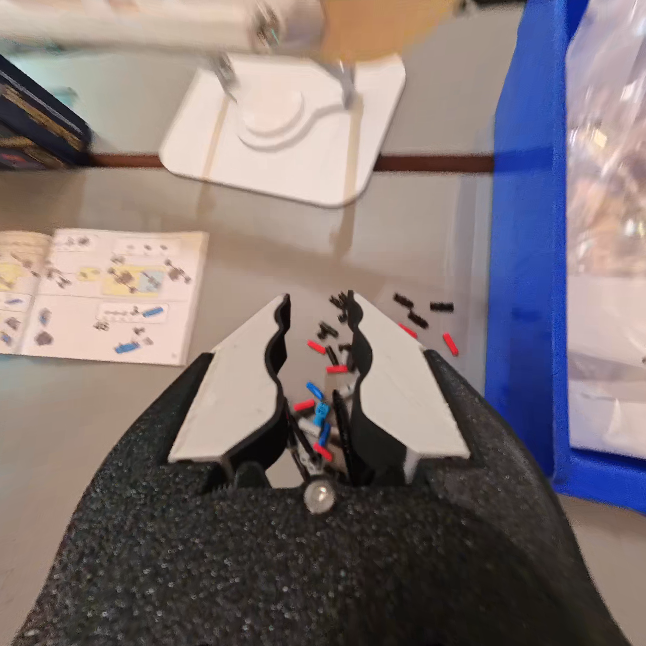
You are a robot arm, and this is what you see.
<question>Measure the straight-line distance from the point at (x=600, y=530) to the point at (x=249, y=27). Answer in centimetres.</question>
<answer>30.9 cm</answer>
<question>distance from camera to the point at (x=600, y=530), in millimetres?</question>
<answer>159 mm</answer>
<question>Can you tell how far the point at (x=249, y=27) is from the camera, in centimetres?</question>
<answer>10.5 cm</answer>
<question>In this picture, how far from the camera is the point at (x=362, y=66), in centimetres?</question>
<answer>26.4 cm</answer>
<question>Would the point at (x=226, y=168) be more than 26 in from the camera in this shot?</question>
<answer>No</answer>
